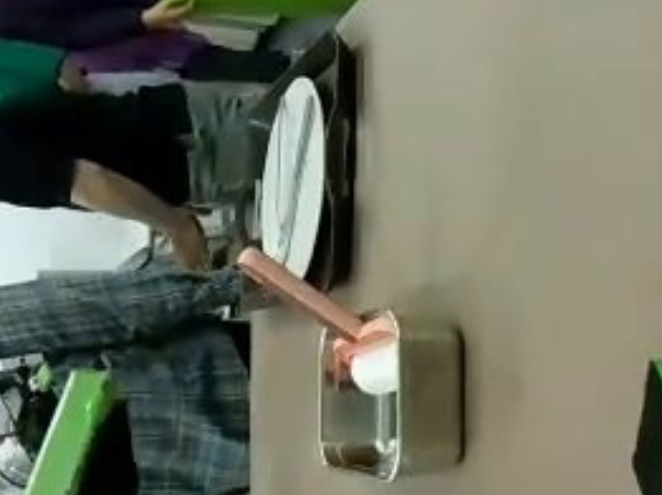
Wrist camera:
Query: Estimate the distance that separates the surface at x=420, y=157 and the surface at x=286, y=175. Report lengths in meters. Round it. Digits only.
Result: 0.37
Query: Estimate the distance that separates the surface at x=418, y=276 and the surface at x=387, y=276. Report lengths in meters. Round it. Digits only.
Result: 0.07
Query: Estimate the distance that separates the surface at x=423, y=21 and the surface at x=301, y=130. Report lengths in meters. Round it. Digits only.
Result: 0.31
